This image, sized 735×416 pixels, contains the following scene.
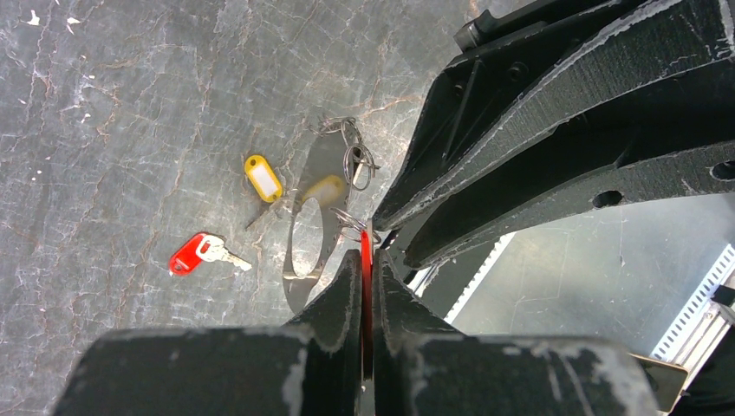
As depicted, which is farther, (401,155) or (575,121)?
(401,155)

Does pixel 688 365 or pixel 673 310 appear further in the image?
pixel 688 365

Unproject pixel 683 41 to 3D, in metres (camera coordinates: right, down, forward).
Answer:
(0.078, -0.042, 0.094)

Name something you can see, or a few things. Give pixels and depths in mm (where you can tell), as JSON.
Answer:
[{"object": "held red key", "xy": [365, 247]}, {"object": "yellow-headed key", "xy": [263, 178], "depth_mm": 349}, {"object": "keyring", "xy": [350, 159]}]

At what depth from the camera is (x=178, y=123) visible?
0.328 metres

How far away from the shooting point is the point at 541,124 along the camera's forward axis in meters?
0.120

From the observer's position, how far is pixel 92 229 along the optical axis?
1.065 feet

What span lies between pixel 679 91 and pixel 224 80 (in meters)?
0.325

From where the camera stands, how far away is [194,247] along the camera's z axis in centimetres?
34.9

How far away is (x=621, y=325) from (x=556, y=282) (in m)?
0.147

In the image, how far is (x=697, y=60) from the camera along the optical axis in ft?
0.312

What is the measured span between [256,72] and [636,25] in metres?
0.308

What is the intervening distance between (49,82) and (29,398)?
0.279m

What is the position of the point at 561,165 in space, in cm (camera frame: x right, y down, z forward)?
(6.8, -1.6, 13.5)

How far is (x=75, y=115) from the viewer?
0.305 meters

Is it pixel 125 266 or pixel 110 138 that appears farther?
pixel 125 266

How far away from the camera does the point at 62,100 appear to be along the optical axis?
0.301 metres

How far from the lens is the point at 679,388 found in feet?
1.901
